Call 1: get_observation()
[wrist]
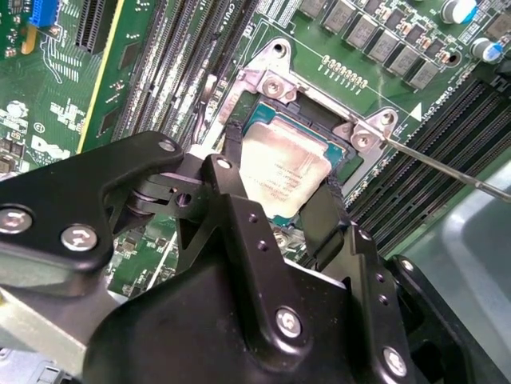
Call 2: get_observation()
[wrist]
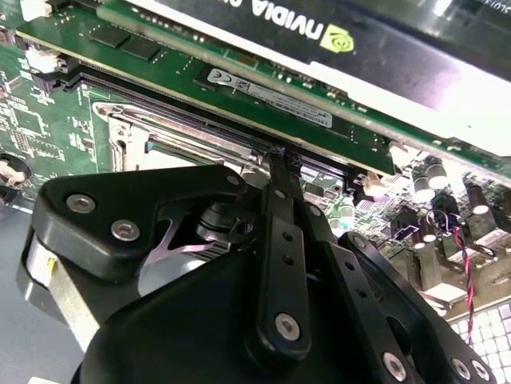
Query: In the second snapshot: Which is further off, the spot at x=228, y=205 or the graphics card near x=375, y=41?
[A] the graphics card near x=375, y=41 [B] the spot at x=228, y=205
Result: [B] the spot at x=228, y=205
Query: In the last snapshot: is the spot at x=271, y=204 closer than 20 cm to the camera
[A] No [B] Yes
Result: [B] Yes
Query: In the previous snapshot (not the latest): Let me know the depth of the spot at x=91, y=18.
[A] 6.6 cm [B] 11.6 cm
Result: [B] 11.6 cm
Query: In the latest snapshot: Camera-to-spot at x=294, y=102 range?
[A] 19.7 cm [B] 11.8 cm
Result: [B] 11.8 cm
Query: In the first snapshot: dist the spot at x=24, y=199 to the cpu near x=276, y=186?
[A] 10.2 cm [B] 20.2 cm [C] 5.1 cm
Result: [A] 10.2 cm
